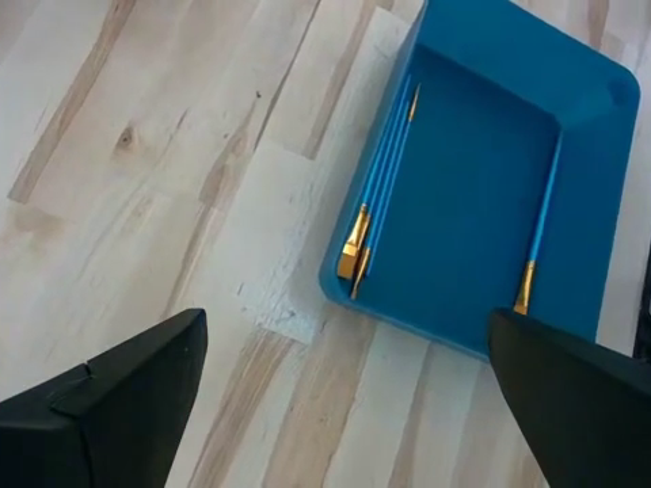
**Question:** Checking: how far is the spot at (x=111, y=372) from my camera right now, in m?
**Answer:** 0.07 m

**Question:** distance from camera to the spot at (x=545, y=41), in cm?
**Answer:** 35 cm

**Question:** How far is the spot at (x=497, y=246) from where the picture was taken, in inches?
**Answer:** 14 in

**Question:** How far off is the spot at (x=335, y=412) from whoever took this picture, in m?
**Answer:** 0.31 m

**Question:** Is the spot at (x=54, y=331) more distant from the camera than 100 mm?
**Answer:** Yes

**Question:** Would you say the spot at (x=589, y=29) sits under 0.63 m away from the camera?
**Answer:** Yes

